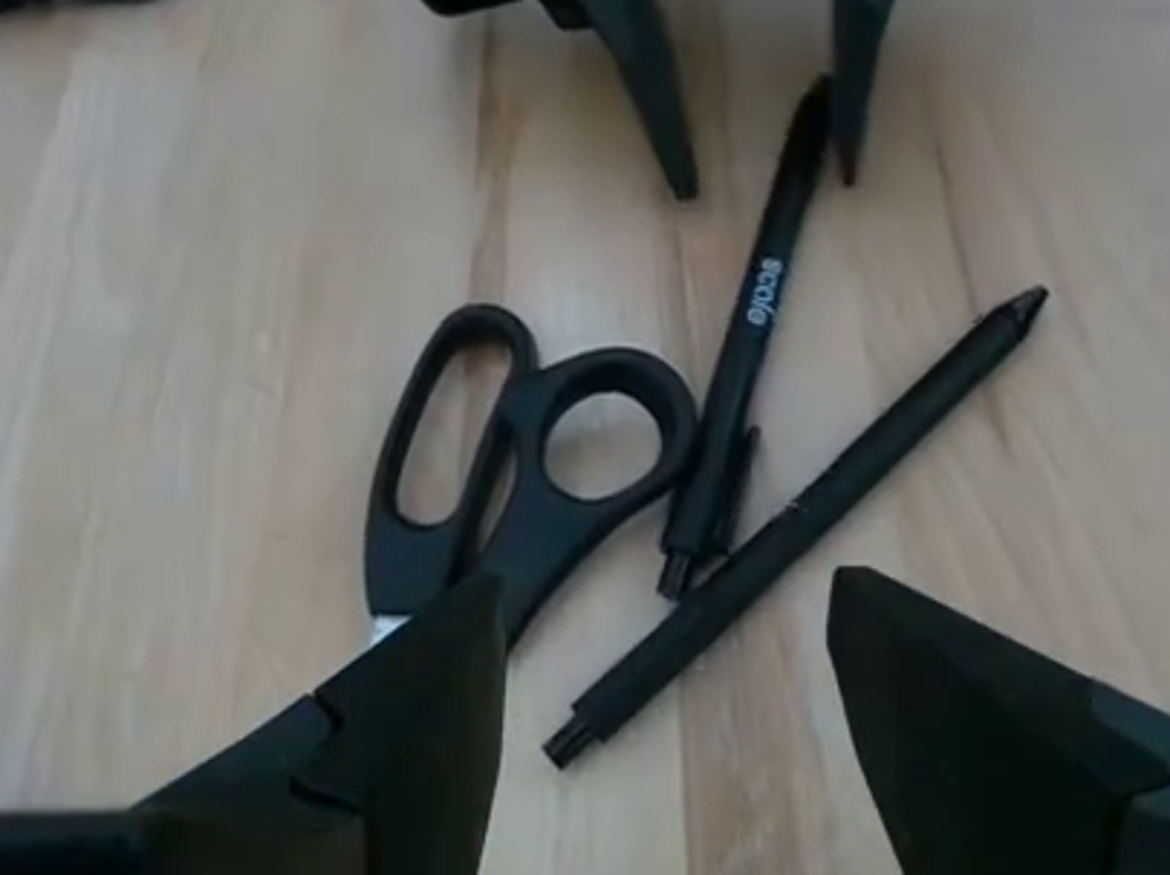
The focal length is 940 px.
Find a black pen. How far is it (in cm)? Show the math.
Location: (712, 610)
Endpoints: (551, 759), (1045, 293)
Size in pixels = √((1045 - 551)² + (759 - 293)²) = 679 px
Real size ≈ 14.6 cm
Distance from the camera = focal length × real size / size in pixels = 940 × 14.6 / 679 = 20.2 cm
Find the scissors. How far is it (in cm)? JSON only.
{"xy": [550, 529], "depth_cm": 19.7}
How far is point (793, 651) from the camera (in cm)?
18.5
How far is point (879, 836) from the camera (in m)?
0.168
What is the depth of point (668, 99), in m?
0.229
